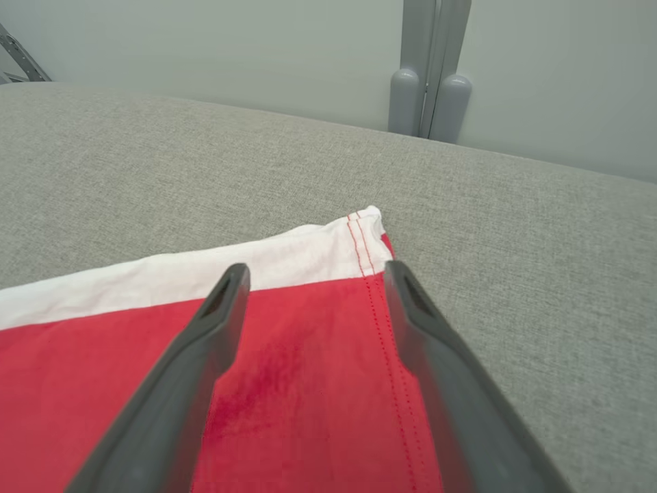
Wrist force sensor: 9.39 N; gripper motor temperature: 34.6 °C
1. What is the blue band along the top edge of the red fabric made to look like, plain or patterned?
The band is white, not blue, and plain.
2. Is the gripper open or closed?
Open
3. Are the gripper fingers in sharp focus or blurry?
Blurry
4. Tell me how far into the scene pixel (540,307) sits, measured from the camera. Report lengths in centimetres.
16 cm
5. When you look at this picture and think about how far things are from the camera, which would you say is nearer, the garment seen at (304,370) or pixel (111,473)?
Pixel (111,473)
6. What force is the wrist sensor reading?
The wrist force sensor reads 9.39 N.
7. camera distance: pixel (291,155) less than the spot seen at (430,69)?
Yes
